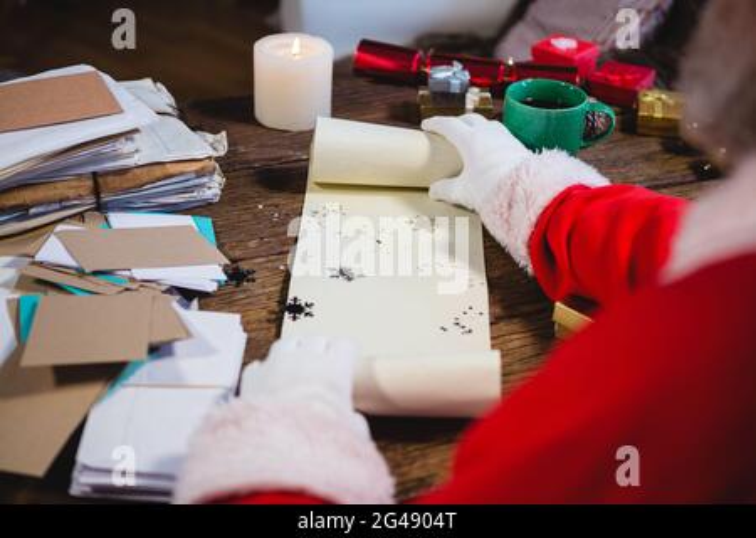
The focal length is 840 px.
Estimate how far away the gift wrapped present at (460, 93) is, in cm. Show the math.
Edge pixels: (417, 97), (492, 97)
Real span ≈ 12.1 cm
Span in the image = 492 - 417 = 75 px
Depth = focal length * real span / span in the image = 840 * 12.1 / 75 = 135.5 cm
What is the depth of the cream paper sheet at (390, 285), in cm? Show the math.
Edge pixels: (386, 124), (386, 416)
Real span ≈ 35.8 cm
Span in the image = 416 - 124 = 292 px
Depth = focal length * real span / span in the image = 840 * 35.8 / 292 = 103.0 cm
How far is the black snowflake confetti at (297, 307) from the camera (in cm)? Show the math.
Edge pixels: (284, 308), (313, 308)
Real span ≈ 3.4 cm
Span in the image = 313 - 284 = 29 px
Depth = focal length * real span / span in the image = 840 * 3.4 / 29 = 98.5 cm
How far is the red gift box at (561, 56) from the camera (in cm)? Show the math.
Edge pixels: (533, 44), (596, 64)
Real span ≈ 11.8 cm
Span in the image = sqrt((596 - 533)^2 + (64 - 44)^2) = 66 px
Depth = focal length * real span / span in the image = 840 * 11.8 / 66 = 150.2 cm
